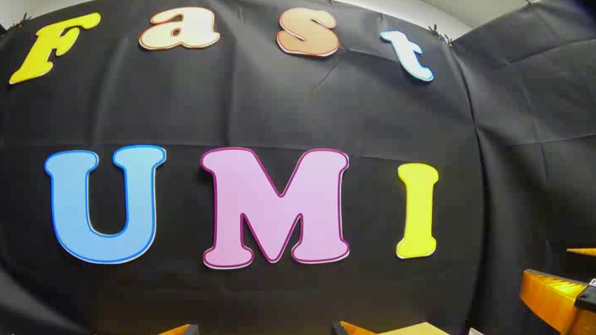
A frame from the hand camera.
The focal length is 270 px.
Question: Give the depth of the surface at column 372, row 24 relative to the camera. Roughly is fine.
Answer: About 98 centimetres

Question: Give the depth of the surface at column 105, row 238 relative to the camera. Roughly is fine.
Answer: About 52 centimetres

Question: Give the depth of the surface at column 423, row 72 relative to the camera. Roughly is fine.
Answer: About 97 centimetres

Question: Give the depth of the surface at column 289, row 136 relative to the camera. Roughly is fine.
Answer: About 70 centimetres

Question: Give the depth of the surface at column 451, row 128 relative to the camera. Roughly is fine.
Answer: About 89 centimetres

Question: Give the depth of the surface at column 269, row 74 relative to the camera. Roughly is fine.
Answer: About 74 centimetres

